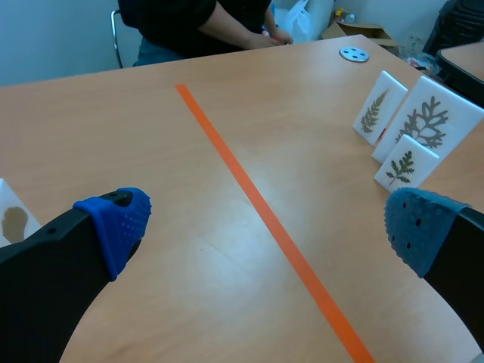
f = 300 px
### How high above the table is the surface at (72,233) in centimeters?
26.1

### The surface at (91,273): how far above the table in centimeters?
24.6

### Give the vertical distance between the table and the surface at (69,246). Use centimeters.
26.0

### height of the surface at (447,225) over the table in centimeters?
26.7

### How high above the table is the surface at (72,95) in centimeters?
0.0

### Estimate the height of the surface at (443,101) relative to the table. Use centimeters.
13.6

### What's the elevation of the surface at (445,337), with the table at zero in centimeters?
0.0

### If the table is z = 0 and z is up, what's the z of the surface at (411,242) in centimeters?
25.2

